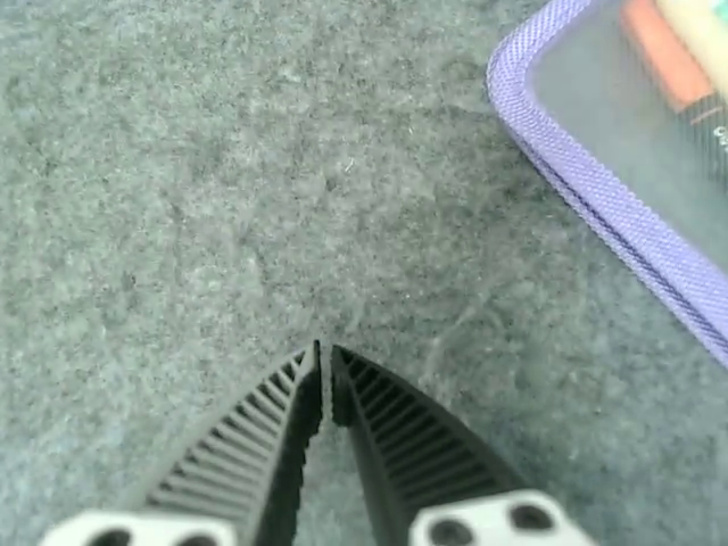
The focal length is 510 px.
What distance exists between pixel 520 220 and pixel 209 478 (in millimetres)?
121

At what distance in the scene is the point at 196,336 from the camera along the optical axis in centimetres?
15.7

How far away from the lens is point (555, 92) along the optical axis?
176 millimetres

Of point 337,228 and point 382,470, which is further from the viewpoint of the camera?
point 337,228

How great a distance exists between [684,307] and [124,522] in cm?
15.4

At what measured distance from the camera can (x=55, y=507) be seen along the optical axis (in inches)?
5.73

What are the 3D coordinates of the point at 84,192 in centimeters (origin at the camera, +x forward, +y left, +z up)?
(17.2, 9.2, 2.7)

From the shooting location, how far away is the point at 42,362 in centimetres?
15.7

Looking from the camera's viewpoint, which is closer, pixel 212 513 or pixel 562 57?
pixel 212 513

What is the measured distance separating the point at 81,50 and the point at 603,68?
186 millimetres

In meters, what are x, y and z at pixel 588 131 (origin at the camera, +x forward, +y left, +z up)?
(0.172, -0.075, 0.047)

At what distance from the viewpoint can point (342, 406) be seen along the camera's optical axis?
4.68 inches

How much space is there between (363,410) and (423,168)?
0.09m

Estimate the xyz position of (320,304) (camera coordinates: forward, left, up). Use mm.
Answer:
(159, 13, -9)

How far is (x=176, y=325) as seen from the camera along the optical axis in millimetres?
158

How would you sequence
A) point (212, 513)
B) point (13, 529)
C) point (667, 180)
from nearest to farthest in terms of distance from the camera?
point (212, 513) < point (13, 529) < point (667, 180)

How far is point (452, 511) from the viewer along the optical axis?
0.07 m

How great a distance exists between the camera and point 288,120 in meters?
0.18

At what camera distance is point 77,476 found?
14.8 centimetres

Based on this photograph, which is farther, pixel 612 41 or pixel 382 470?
pixel 612 41

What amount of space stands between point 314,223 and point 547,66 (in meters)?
0.10

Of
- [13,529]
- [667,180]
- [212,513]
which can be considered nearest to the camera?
[212,513]

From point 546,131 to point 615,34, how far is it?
53mm
